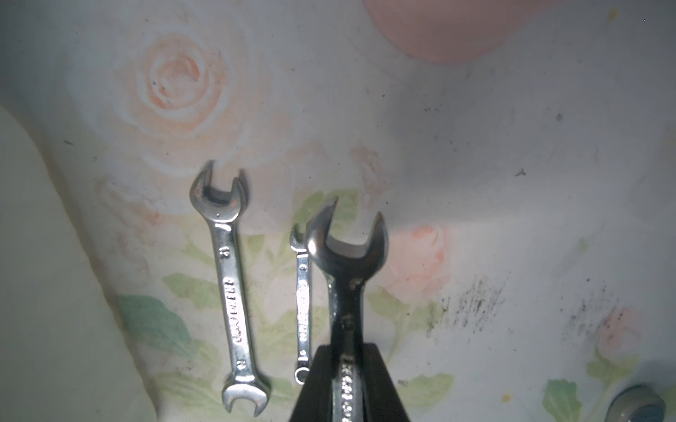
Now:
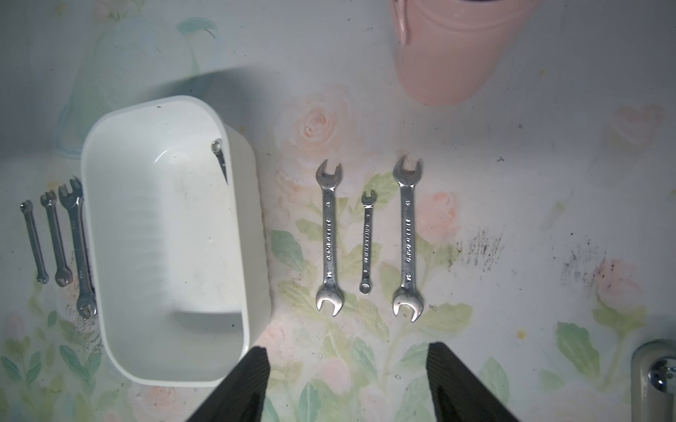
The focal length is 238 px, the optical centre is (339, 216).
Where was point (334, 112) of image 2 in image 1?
[217, 53]
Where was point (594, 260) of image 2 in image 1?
[603, 310]
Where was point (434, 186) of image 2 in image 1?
[416, 215]
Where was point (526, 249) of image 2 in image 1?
[530, 301]
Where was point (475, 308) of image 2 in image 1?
[456, 377]
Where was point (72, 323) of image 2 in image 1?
out of view
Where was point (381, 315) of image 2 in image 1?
hidden
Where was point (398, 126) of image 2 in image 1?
[356, 98]
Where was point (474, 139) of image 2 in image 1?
[486, 135]
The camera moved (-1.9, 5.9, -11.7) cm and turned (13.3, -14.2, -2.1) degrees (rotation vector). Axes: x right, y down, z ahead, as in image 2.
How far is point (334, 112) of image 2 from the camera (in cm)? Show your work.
Same point in image 1: (217, 53)
Lens distortion: small, but non-square pixels can throw off triangulation
Depth by eye ≈ 25.1 cm
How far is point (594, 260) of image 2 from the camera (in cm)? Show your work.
Same point in image 1: (603, 310)
Lens distortion: small
Corrected for the turn = (603, 310) rotated by (-13.3, 14.2, 2.1) degrees = (867, 472)
Shift in x = 867 - 594 = 273 px
Pixels from centre = 867 - 339 = 528 px
Depth = (focal length · move right - pixels from centre · move ahead) / shift = (238 · (-1.9) - 528 · (-11.7)) / 273 = (-452.2 - (-6177.6)) / 273 = 5725.4 / 273 = 21.0 cm
